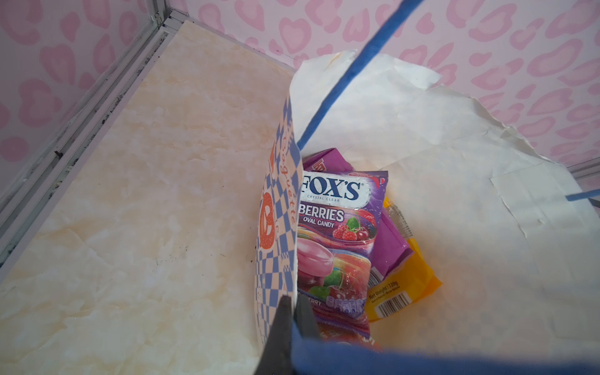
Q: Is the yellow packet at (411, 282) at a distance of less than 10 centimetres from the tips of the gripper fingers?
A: no
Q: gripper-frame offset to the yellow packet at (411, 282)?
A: 14.8 centimetres to the right; 12.5 centimetres down; 11.8 centimetres forward
